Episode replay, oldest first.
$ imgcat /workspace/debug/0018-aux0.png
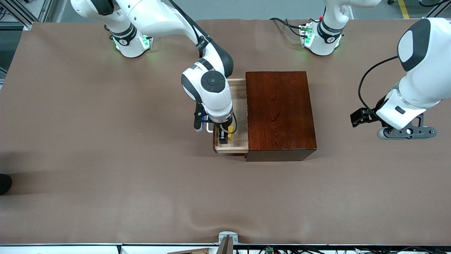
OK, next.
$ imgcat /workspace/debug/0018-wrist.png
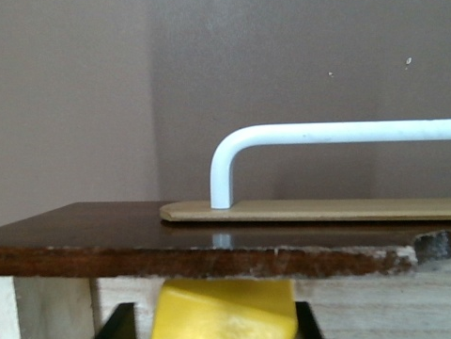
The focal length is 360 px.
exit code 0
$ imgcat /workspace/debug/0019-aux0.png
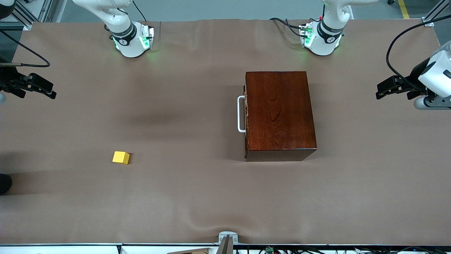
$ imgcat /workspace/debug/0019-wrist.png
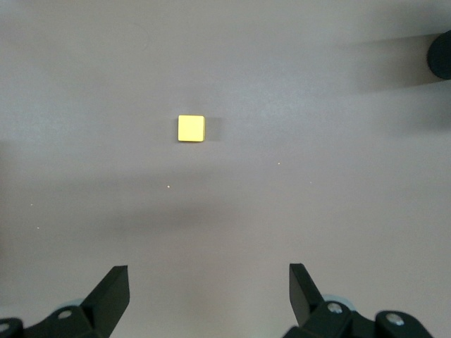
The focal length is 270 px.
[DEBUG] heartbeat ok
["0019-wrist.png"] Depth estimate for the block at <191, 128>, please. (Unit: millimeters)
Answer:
around 545 mm
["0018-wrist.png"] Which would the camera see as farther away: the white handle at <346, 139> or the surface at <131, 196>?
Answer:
the surface at <131, 196>
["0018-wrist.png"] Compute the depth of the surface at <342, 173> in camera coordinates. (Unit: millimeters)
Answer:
around 268 mm
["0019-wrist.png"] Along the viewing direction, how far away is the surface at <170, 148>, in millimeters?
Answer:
around 587 mm
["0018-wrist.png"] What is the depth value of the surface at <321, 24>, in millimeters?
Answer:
around 255 mm
